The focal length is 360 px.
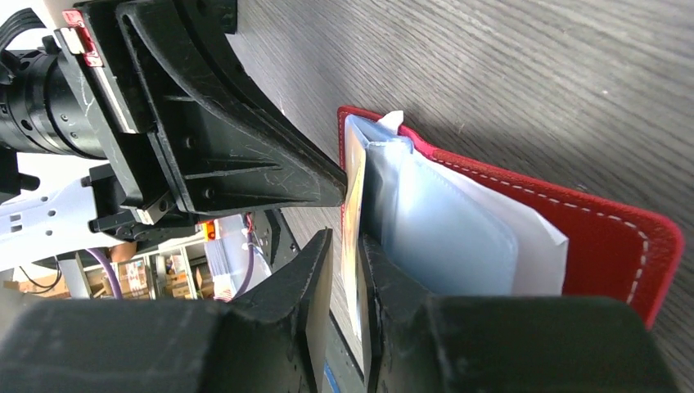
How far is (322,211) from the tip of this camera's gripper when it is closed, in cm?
9.9

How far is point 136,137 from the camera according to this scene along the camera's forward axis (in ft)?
0.530

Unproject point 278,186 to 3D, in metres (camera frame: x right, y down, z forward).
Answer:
(-0.036, -0.006, 0.183)

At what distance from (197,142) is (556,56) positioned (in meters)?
0.151

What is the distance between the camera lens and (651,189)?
7.6 centimetres

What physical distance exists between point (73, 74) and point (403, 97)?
13.2 cm

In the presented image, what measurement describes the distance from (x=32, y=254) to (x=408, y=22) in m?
0.394

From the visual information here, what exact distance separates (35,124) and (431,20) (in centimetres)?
19.0

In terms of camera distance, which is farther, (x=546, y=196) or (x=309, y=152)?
(x=309, y=152)

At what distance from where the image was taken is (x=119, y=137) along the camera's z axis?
153 millimetres

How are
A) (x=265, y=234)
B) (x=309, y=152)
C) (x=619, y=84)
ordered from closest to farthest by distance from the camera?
(x=619, y=84) → (x=309, y=152) → (x=265, y=234)

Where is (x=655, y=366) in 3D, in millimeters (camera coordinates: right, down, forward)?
(27, 15, 31)

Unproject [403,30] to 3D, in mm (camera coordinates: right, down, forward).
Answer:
(21, -65, 136)

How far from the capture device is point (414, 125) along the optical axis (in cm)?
14.2

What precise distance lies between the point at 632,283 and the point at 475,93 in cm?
6.7

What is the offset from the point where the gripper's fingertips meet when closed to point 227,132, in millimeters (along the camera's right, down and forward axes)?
(-54, -48, 17)

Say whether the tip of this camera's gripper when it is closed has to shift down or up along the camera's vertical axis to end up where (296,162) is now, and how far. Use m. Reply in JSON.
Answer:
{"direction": "up", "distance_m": 0.034}

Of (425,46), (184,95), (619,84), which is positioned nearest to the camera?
(619,84)

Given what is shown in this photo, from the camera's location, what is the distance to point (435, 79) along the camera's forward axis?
0.126 m

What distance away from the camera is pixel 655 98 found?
0.073 metres

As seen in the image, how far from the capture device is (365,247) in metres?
0.117

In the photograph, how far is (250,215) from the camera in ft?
1.390

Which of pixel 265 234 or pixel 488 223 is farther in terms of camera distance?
pixel 265 234

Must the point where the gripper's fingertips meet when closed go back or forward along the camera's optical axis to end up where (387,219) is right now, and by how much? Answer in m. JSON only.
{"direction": "back", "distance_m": 0.019}

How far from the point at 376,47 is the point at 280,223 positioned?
0.229m

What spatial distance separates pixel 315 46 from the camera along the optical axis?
20.4 cm

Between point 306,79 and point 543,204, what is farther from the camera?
point 306,79
